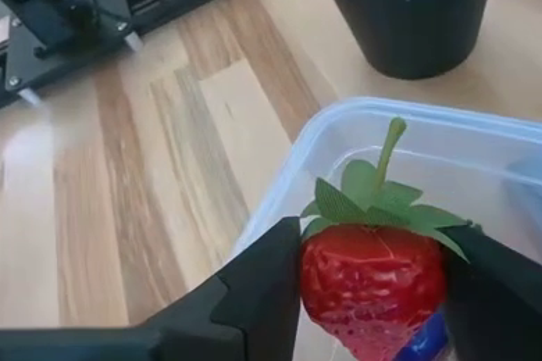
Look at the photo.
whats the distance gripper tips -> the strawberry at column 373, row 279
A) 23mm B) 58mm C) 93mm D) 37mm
A
